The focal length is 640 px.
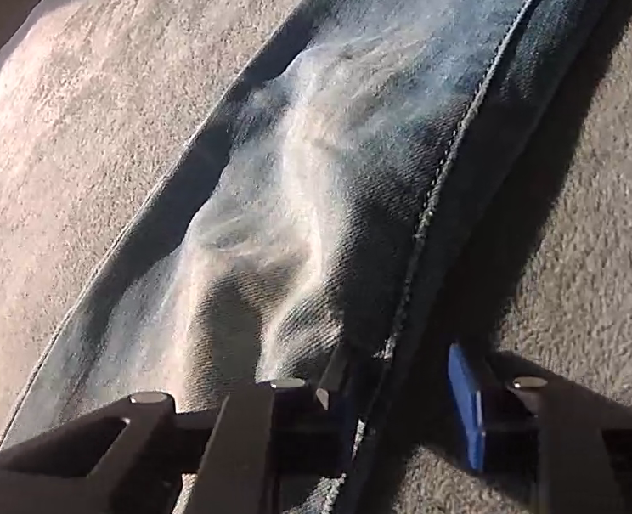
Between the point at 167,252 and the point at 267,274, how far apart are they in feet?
0.223

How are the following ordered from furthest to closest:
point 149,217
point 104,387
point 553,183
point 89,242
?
point 89,242
point 149,217
point 104,387
point 553,183

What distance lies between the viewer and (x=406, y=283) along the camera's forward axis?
146 millimetres

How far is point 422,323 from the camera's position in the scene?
146mm

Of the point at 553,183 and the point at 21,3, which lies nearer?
the point at 553,183

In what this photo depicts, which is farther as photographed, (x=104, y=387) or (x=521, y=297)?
(x=104, y=387)

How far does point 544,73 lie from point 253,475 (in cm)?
13.7

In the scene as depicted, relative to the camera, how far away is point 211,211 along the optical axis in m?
0.228

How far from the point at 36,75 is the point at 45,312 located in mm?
303

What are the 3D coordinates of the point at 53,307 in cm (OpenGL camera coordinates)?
(-12.4, -2.5, -28.1)

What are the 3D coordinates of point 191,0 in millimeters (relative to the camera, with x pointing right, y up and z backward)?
(-81, 156, -366)

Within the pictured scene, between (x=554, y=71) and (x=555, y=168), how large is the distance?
0.030m

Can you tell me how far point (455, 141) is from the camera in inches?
6.11

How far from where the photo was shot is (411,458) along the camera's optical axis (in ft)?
0.463

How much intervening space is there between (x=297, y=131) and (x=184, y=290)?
0.065 m

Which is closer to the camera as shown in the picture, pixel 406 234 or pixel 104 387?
pixel 406 234

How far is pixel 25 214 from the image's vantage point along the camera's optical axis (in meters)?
0.358

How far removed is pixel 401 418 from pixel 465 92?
0.283ft

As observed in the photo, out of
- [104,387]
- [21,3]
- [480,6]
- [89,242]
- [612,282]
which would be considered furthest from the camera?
[21,3]

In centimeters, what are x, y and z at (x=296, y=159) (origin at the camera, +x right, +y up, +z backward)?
(-0.7, 3.1, -20.3)

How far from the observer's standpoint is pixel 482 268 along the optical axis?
0.512 ft

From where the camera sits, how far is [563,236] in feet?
0.481

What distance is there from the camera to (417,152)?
0.521 ft
